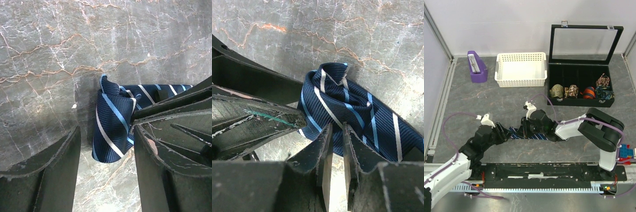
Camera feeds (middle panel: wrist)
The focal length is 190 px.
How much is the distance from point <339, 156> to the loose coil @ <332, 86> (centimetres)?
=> about 6.6 cm
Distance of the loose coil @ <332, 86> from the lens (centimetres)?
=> about 14.4 cm
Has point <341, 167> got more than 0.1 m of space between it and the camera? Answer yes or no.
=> yes
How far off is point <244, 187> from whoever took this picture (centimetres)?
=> about 3.3 cm
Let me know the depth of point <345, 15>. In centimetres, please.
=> about 15.9 cm
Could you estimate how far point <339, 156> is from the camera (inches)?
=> about 6.7 in
